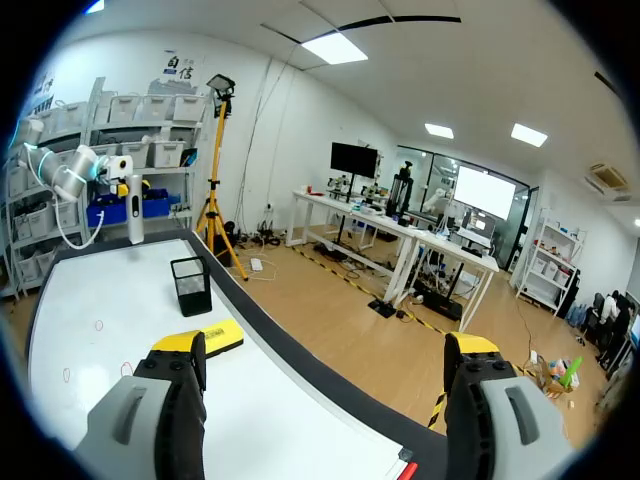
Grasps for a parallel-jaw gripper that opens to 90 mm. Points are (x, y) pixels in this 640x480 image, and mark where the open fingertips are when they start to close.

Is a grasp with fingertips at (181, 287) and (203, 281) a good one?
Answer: No

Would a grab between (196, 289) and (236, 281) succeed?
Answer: No

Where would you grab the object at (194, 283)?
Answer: [[171, 285], [211, 278]]

